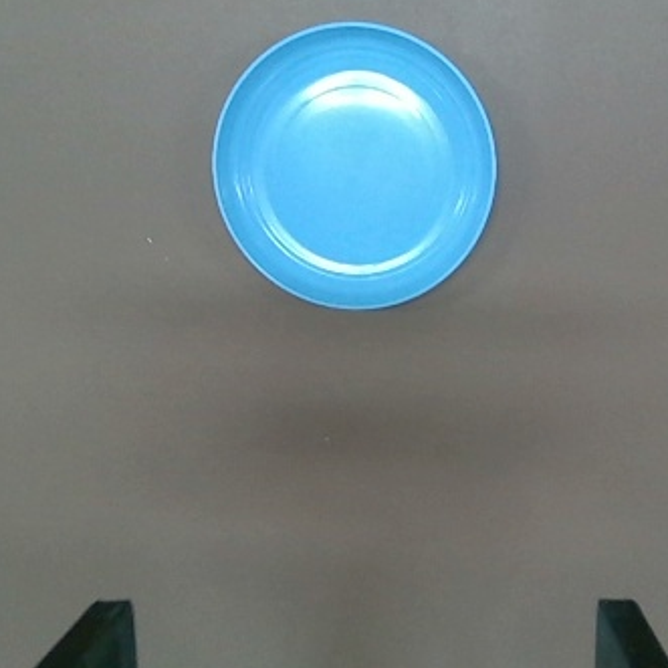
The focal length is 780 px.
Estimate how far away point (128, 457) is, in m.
0.620
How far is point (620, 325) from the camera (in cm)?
59.8
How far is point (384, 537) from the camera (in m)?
0.639
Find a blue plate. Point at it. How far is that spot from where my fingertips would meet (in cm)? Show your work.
Where the fingertips would meet: at (368, 617), depth ≈ 16.4 cm
Blue plate: at (356, 152), depth ≈ 55.8 cm
Forward = object depth - fingertip depth = 55.8 - 16.4 = 39.4 cm
Right of the fingertips ≈ -3.4 cm
Down from the fingertips ≈ -18.3 cm
Total distance = √(forward² + right² + down²) = √(39.4² + (-3.4)² + (-18.3)²) = 43.6 cm
